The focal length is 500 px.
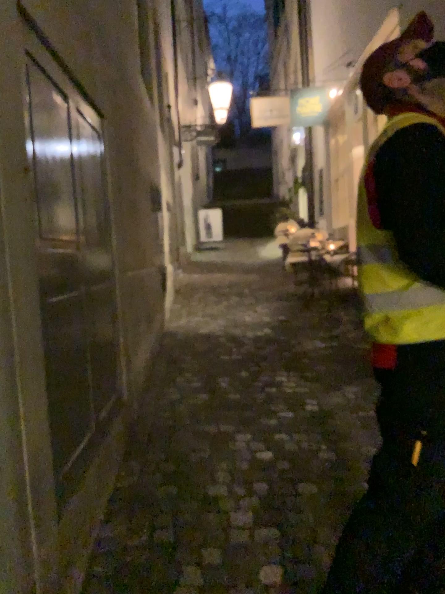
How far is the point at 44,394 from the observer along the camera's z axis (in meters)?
1.45

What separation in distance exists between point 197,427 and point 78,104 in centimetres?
182

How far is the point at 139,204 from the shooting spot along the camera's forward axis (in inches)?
149

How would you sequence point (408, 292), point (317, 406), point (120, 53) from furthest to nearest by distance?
point (120, 53) > point (317, 406) > point (408, 292)

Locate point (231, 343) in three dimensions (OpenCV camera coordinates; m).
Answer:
(0.09, 0.48, 4.55)

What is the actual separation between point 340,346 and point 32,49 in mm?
3486

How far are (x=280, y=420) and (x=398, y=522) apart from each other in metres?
1.67

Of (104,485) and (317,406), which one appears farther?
(317,406)

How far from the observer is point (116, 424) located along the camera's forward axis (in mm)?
2627

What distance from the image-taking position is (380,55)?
4.53 feet

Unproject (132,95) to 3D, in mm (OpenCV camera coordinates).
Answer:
(-682, -1488, 3803)

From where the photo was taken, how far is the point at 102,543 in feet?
6.16

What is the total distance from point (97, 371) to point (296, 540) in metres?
1.09

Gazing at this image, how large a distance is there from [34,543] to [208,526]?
0.83 meters

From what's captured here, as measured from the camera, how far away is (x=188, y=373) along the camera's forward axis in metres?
3.78

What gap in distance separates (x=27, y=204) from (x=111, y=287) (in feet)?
4.27

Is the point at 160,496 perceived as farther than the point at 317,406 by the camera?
No

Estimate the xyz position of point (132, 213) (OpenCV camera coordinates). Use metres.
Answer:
(-0.63, -0.54, 3.51)

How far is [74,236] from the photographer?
2.00 m

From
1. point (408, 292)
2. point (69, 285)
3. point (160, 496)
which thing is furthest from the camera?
point (160, 496)

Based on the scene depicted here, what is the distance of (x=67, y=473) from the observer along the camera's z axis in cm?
188

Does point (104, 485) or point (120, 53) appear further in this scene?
point (120, 53)

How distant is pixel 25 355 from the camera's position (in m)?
1.34
